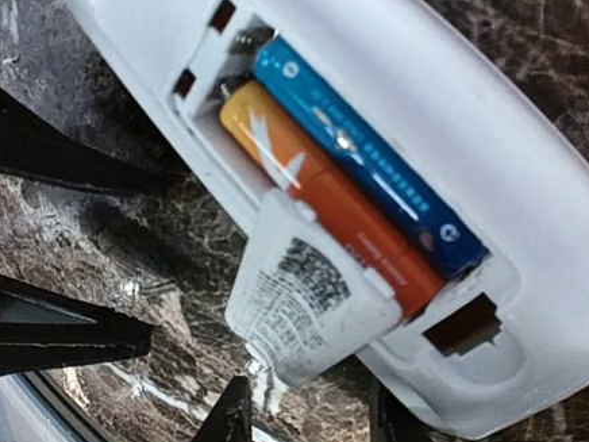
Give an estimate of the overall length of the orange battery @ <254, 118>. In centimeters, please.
Maybe 4.1 cm.
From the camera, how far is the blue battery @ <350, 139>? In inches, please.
Its depth is about 2.4 in.
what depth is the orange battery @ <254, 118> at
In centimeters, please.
It's roughly 6.8 cm from the lens.
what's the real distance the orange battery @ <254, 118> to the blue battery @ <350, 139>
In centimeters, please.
I'd say 1.6 cm.
